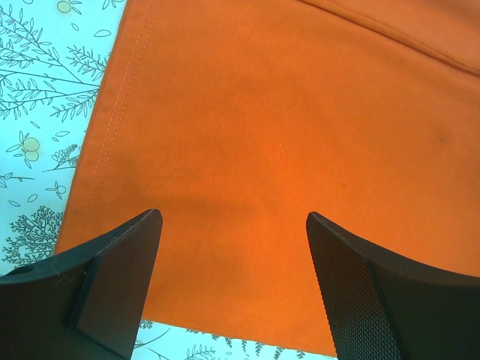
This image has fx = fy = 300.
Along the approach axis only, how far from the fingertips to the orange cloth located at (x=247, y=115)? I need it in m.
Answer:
0.103 m
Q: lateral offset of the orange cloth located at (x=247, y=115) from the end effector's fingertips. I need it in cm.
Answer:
right 1.1 cm
